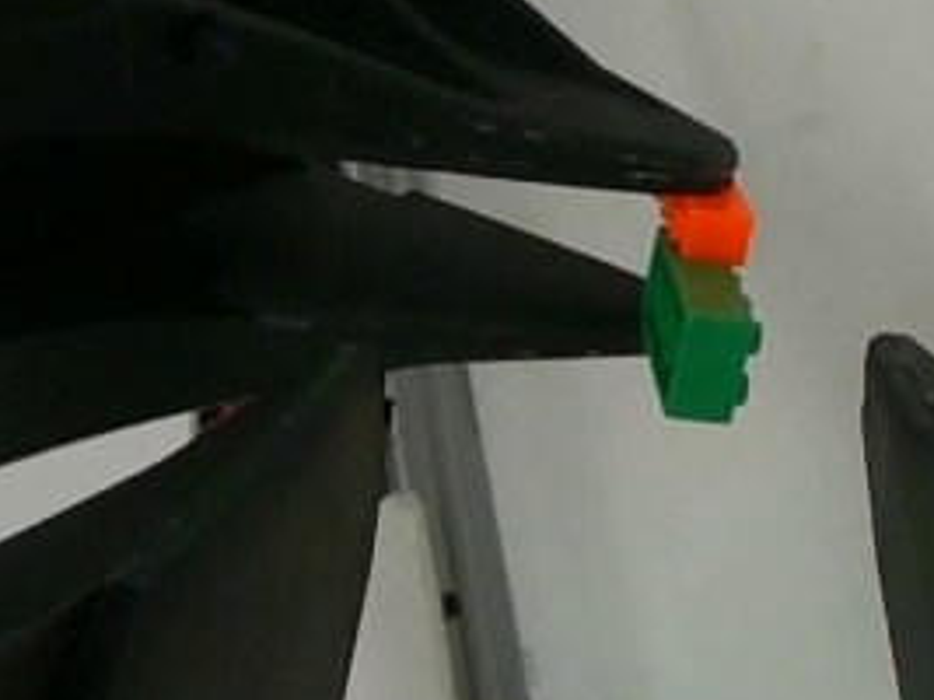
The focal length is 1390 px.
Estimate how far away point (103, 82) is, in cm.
17.1
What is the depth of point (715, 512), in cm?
43.7
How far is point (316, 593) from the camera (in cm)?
11.9
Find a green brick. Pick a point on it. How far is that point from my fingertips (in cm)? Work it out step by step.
Where the fingertips would meet: pixel (622, 371), depth ~ 14.9 cm
Green brick: pixel (701, 334), depth ~ 18.9 cm
Ahead = object depth - fingertip depth = 18.9 - 14.9 = 4.0 cm
Right of the fingertips ~ 0.9 cm
Down from the fingertips ~ 0.0 cm
Distance = sqrt(ahead**2 + right**2 + down**2) = sqrt(4.0**2 + 0.9**2 + 0.0**2) = 4.1 cm
